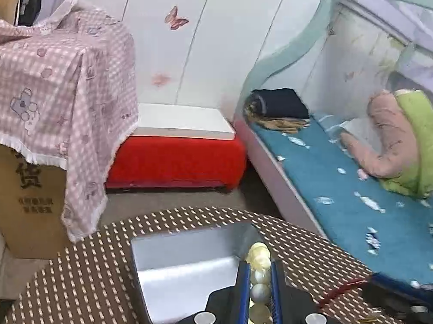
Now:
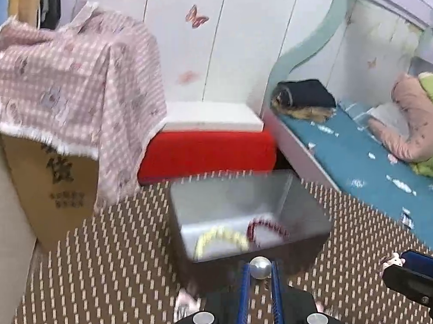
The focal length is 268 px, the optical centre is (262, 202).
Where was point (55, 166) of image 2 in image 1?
[24, 172]
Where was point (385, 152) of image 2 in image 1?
[355, 167]
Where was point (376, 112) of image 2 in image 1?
[349, 126]
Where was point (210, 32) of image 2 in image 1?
[188, 34]
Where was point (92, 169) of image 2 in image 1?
[60, 178]
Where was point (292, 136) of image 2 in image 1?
[263, 147]
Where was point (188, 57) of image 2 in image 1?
[164, 59]
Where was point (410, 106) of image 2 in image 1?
[385, 122]
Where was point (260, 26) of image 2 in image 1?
[239, 31]
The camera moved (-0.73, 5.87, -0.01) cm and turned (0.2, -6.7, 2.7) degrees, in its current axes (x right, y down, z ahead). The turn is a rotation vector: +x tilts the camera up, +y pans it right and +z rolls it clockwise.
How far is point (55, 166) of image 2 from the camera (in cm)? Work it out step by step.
Same point in image 1: (24, 172)
Lens distortion: too large to triangulate
Depth by eye ≈ 68.7 cm
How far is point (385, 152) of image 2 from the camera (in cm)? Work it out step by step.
Same point in image 1: (355, 167)
Lens distortion: too large to triangulate
Depth by eye ≈ 140.2 cm
